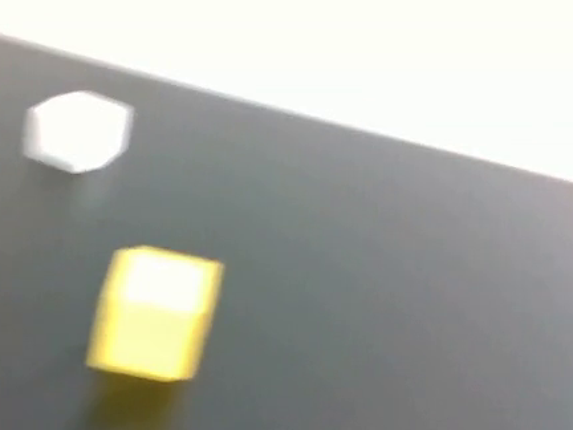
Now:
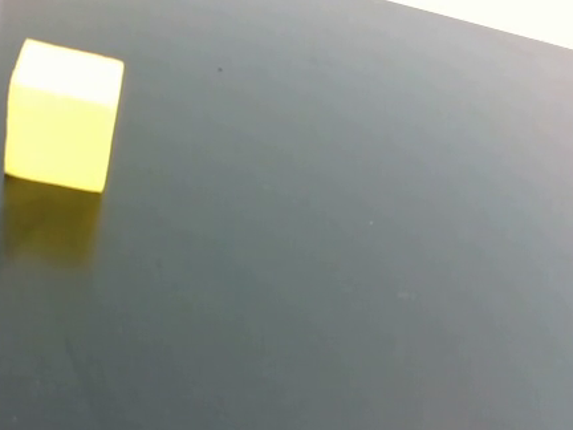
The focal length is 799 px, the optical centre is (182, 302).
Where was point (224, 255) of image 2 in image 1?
out of view
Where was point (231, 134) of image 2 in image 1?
[304, 313]
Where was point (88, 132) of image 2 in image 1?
[173, 332]
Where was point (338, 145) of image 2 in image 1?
[407, 323]
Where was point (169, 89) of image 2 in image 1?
[249, 266]
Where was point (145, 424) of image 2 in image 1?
out of view
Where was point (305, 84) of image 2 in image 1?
[378, 255]
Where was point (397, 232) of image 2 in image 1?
[460, 422]
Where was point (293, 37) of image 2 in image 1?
[368, 203]
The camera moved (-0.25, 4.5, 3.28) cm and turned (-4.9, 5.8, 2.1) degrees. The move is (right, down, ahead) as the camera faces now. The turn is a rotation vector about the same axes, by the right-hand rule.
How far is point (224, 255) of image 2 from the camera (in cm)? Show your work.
In image 1: out of view, so can't triangulate
Depth ≈ 28.2 cm
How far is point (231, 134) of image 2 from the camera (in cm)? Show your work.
In image 1: (304, 313)
Lens distortion: small
With the camera's turn undone = (304, 313) rotated by (4.9, -5.8, -2.1) degrees = (221, 242)
Shift in y = 242 − 134 = 108 px
Pixels from centre = 242 − 302 = -60 px
Depth = (focal length × move down − pixels from centre × move ahead) ÷ shift = (799 × 4.5 − (-60) × 3.28) ÷ 108 = (3595.5 − (-196.8)) ÷ 108 = 3792.3 ÷ 108 = 35.1 cm
